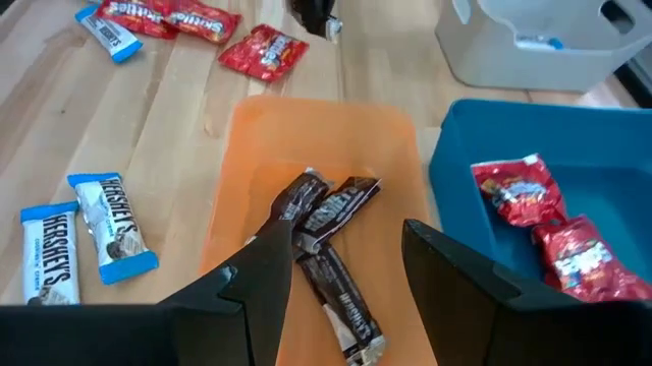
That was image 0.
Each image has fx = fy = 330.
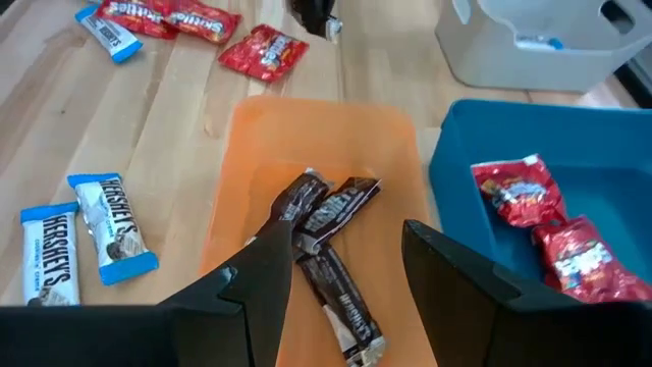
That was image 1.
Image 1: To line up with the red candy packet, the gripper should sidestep right.
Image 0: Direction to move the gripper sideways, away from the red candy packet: left.
